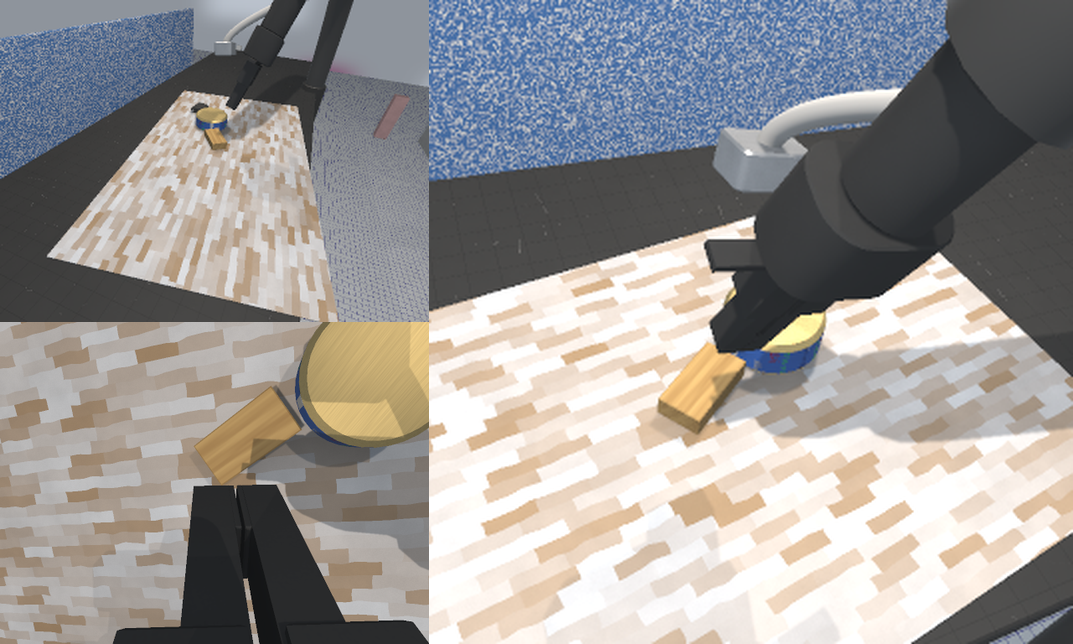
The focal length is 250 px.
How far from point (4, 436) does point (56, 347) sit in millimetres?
103

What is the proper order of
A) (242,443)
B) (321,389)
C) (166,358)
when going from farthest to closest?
1. (166,358)
2. (242,443)
3. (321,389)

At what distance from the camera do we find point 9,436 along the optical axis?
24.2 centimetres

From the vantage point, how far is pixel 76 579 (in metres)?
0.252

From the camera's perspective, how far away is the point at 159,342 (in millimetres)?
197

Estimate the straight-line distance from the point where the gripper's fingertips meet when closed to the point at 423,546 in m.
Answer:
0.164

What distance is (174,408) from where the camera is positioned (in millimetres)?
202

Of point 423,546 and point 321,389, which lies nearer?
point 321,389

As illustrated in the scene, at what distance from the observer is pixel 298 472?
0.189m

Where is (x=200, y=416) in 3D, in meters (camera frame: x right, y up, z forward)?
(-0.011, 0.053, 0.199)

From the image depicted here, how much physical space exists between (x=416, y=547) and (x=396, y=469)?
5.9 cm

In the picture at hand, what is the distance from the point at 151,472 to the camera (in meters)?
0.215

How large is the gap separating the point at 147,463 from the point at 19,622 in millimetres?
243

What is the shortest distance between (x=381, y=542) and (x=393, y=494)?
0.119 feet

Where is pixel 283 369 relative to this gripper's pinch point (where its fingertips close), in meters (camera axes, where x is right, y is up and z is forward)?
(0.042, 0.092, 0.078)

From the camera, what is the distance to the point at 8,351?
0.748ft

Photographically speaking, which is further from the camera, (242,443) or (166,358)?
(166,358)

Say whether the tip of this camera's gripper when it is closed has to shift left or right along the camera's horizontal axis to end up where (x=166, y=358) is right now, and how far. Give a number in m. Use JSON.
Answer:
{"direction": "left", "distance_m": 0.046}

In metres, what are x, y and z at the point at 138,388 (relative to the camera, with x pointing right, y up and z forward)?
(-0.063, 0.078, 0.206)

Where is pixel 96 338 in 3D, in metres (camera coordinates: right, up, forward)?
(-0.098, 0.120, 0.207)

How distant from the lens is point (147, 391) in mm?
205

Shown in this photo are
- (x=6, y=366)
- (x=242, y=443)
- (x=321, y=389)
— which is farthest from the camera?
(x=6, y=366)

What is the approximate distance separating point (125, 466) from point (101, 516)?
5.4cm

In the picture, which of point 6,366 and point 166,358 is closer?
point 166,358

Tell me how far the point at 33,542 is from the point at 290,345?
29.9 cm

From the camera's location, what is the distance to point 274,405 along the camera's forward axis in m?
0.167

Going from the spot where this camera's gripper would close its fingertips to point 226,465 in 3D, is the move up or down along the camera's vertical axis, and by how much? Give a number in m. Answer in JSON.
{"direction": "up", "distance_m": 0.023}
